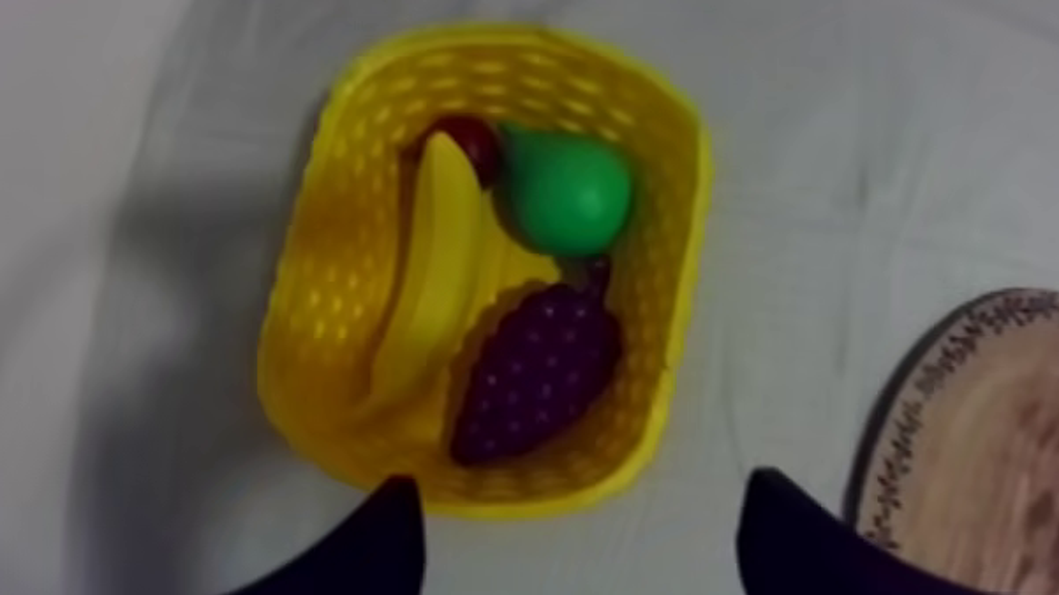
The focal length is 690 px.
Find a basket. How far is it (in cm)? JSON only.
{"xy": [515, 73], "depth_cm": 33.1}
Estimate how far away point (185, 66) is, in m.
0.403
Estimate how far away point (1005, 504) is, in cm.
38.9
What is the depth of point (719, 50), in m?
0.426
